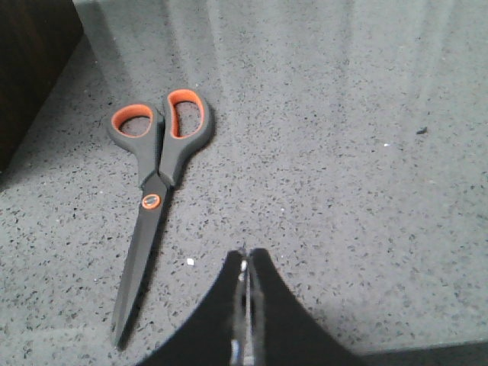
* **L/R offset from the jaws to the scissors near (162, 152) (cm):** left by 6
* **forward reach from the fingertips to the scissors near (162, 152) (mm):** 150
